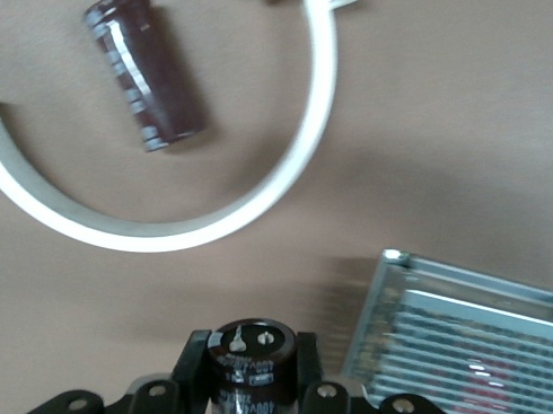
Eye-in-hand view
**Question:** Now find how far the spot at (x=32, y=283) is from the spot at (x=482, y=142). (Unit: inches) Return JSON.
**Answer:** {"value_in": 9.4}

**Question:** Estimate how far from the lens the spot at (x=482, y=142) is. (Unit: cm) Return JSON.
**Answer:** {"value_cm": 21.5}

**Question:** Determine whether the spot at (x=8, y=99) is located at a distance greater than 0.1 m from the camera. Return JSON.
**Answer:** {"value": true}

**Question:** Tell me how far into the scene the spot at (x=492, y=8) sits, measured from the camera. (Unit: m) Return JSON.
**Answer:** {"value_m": 0.201}

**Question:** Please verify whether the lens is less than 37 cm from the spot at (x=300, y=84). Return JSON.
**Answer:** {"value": true}

